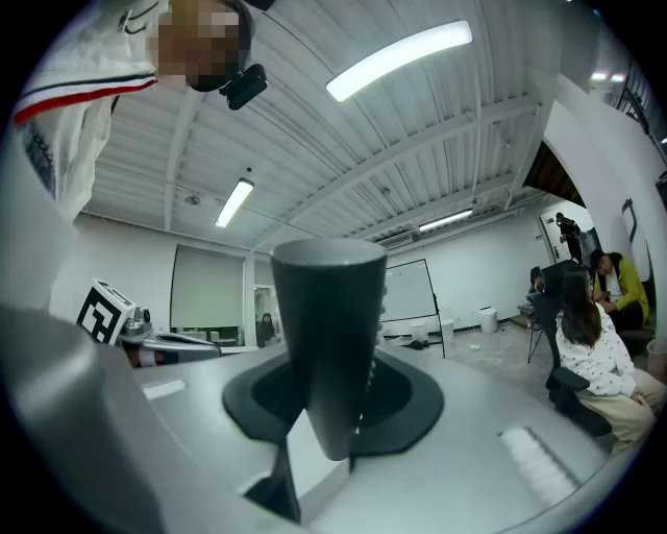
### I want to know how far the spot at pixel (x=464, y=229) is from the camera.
It's roughly 314.1 cm from the lens.

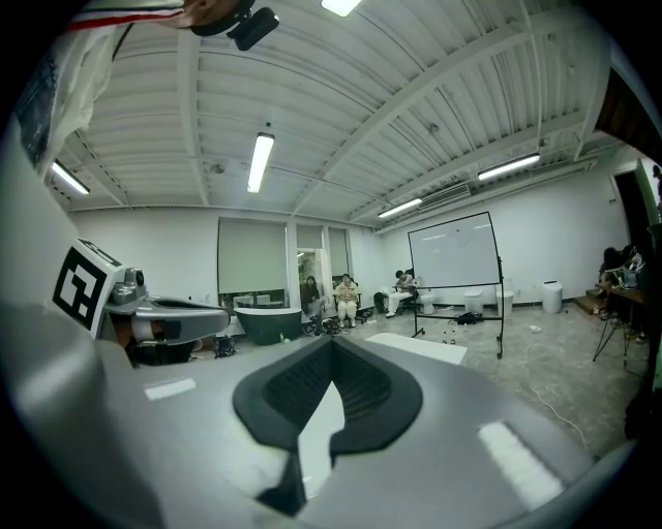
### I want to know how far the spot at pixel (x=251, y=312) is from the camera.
It's roughly 256.2 cm from the lens.

